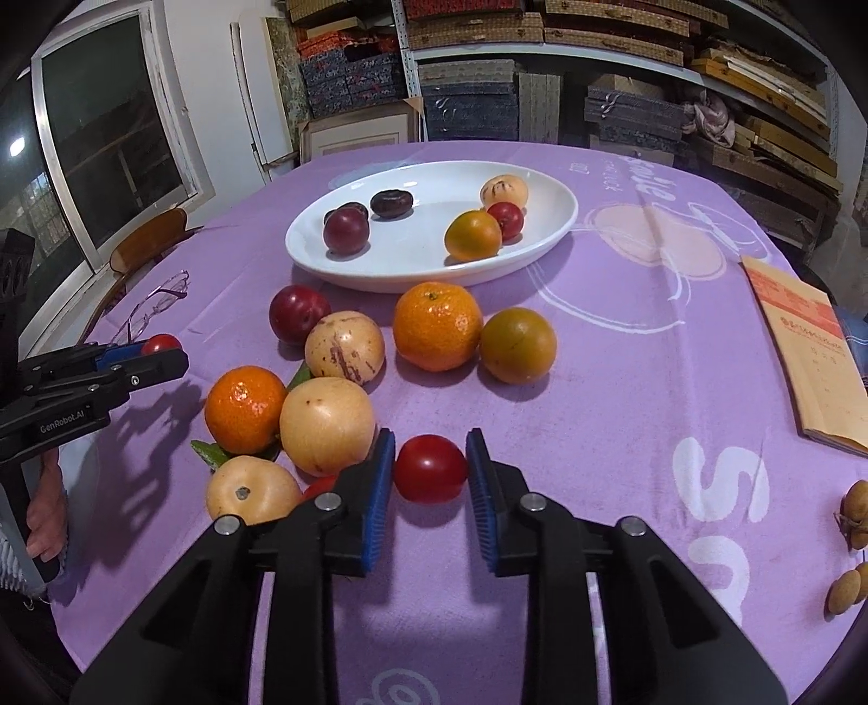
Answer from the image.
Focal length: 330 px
- What are the camera-frame x, y, z coordinates of the dark red plum, in centimetres? The axes are x right, y down, z forward.
= (-7.9, -2.7, 19.0)
